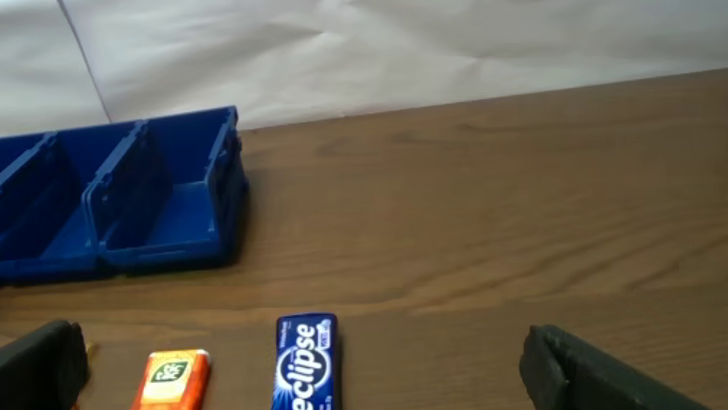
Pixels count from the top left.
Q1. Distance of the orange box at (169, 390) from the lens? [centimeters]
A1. 27.0 centimeters

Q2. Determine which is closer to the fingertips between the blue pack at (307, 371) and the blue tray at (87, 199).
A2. the blue pack

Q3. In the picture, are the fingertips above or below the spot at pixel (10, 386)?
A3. above

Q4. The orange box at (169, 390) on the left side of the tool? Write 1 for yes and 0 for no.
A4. 1

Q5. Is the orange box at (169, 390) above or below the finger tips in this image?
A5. below

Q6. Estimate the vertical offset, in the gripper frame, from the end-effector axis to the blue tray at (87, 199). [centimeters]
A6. 10.9 centimeters down

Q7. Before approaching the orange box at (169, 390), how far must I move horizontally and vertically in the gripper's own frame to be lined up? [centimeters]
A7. 8.2 centimeters to the left and 16.0 centimeters down

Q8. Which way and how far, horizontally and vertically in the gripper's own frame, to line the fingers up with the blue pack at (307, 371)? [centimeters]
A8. 0.3 centimeters to the left and 13.9 centimeters down

